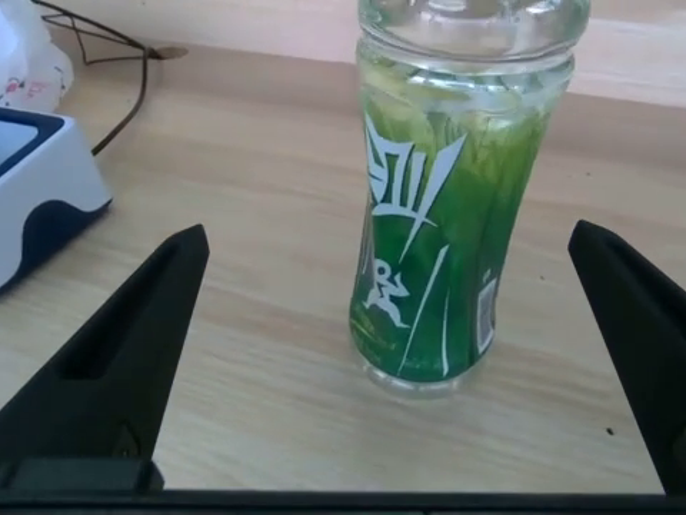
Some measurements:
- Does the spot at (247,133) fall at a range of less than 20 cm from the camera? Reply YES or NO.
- NO.
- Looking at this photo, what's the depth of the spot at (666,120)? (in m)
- That's 0.412 m.
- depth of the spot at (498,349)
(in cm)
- I'd say 24.6 cm.
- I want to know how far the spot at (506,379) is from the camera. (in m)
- Depth: 0.232 m.
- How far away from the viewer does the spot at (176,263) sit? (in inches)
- The camera is 4.1 in from the spot at (176,263).
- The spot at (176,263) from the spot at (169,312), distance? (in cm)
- Close to 1.1 cm.
